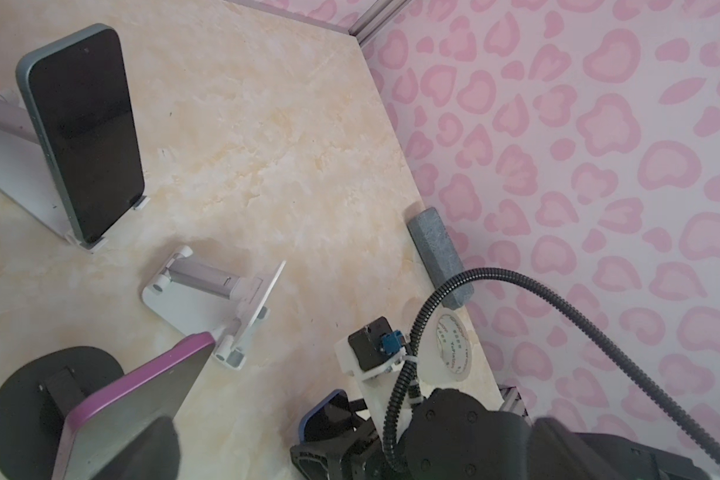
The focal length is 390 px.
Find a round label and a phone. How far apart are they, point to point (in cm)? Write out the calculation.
Round label: at (454, 350), depth ≈ 57.7 cm
Phone: at (71, 79), depth ≈ 24.1 cm
Offset across the image ≈ 41.6 cm
Depth offset = 57.7 − 24.1 = 33.6 cm
Straight-line distance = √(offset across the image² + depth offset²) = √(41.6² + 33.6²) = 53.5 cm
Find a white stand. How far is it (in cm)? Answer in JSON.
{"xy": [181, 294], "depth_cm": 36.2}
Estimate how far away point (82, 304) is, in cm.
31.4
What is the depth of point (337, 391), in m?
0.442
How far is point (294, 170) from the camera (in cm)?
53.4
